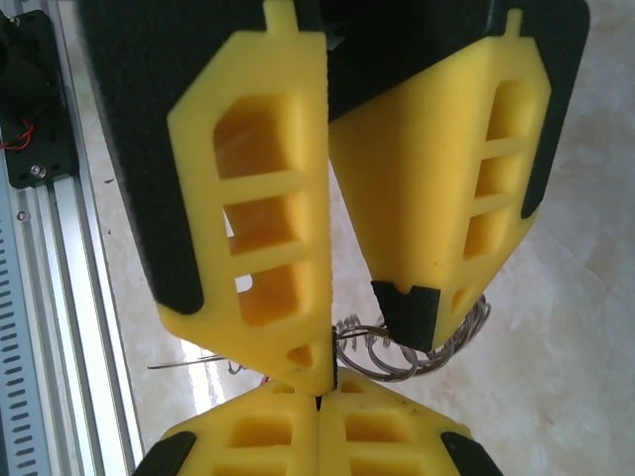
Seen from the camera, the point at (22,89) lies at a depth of 15.0 in.
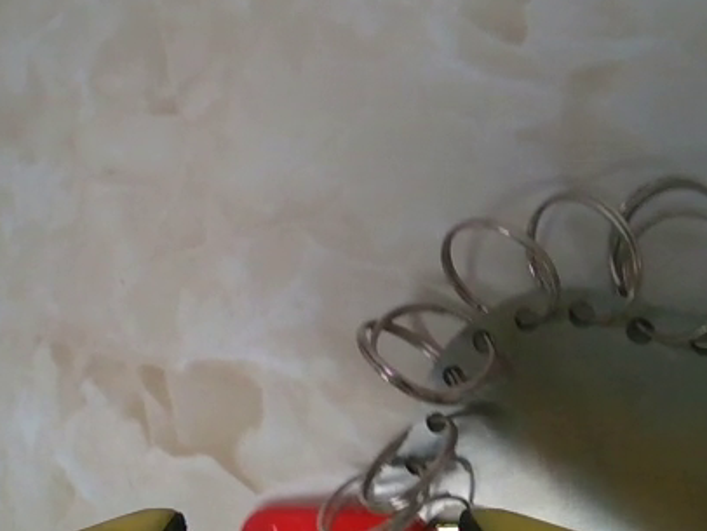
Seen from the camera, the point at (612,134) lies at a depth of 4.8 in.
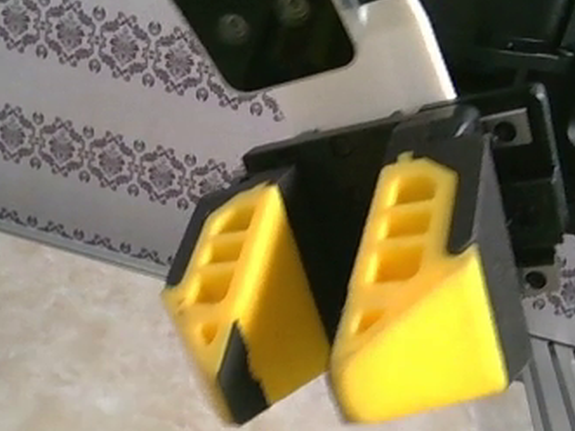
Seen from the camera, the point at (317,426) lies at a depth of 23.0 in.
